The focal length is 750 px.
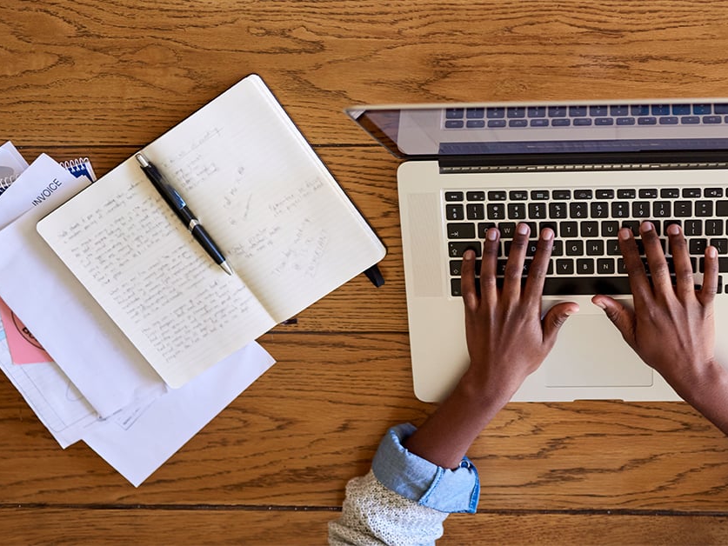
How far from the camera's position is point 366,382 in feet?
2.99

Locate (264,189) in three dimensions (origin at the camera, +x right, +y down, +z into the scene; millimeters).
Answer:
(-113, -95, 855)

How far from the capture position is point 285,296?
2.88 ft

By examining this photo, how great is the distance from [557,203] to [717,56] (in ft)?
0.75

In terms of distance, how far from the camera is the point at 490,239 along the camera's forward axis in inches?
32.4

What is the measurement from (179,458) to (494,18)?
25.6 inches

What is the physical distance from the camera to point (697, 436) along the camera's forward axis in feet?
2.90

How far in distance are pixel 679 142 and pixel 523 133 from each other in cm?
16

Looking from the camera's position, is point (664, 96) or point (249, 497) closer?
point (664, 96)

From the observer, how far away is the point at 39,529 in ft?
3.27

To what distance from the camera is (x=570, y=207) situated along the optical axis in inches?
32.0

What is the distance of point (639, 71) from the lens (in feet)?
2.64

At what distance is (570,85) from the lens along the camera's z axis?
32.0 inches

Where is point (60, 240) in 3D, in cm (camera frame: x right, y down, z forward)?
(-35, -4, 87)

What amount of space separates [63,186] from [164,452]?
1.14 feet

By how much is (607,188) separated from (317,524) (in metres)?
0.55

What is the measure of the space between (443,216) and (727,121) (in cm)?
30

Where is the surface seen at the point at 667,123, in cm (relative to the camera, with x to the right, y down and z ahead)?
(30, -15, 74)

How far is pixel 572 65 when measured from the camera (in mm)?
810

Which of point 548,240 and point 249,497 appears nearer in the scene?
point 548,240

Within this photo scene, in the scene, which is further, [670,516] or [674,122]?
[670,516]
